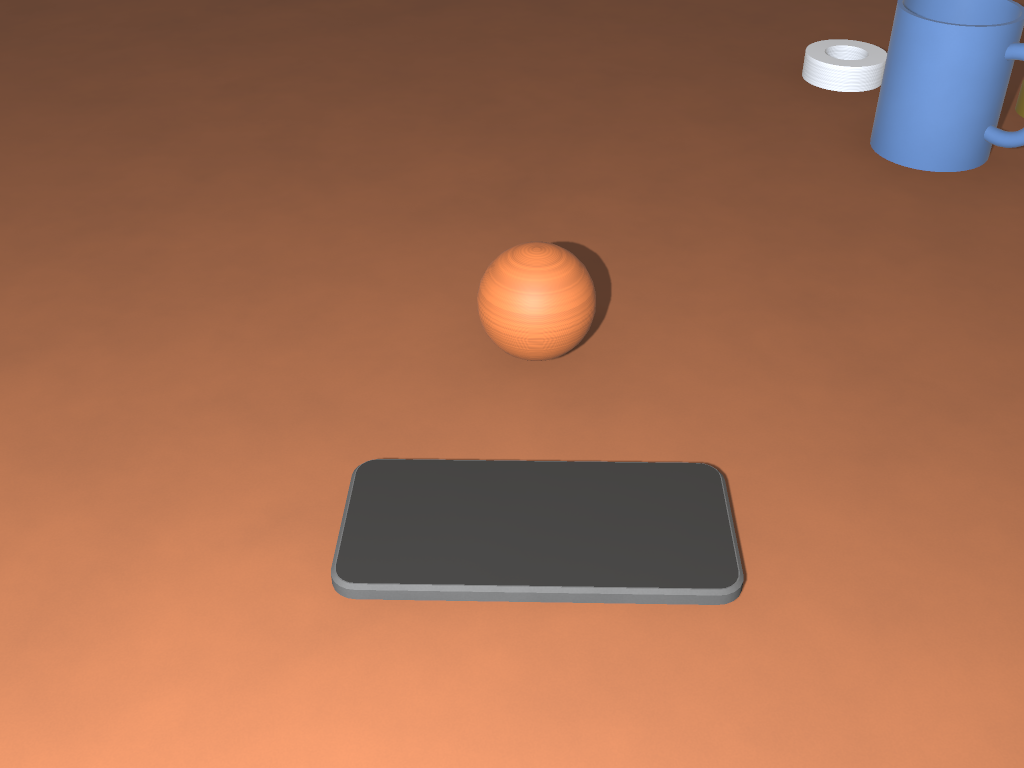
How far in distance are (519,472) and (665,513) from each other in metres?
0.063

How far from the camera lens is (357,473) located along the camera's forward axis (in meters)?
0.454

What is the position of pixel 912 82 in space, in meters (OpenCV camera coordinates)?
(0.248, -0.186, 0.679)

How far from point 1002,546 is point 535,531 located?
0.183 metres

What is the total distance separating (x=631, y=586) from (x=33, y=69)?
2.294 feet

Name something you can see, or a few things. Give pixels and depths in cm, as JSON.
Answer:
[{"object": "ball", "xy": [536, 301], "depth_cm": 49.6}]

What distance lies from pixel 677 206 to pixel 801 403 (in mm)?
200

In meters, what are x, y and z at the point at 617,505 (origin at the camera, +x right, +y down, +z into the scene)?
(0.042, 0.048, 0.438)

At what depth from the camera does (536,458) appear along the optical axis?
0.474 meters

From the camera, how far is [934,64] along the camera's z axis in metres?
0.665

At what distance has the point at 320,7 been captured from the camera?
0.982m

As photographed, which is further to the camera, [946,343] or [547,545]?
[946,343]

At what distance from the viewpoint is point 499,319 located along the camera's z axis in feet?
1.653

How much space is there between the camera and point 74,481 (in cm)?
46.4

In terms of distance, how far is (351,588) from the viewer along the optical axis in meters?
0.404

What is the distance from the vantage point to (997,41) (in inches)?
25.68

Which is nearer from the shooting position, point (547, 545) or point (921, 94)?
point (547, 545)

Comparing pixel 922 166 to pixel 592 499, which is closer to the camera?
pixel 592 499
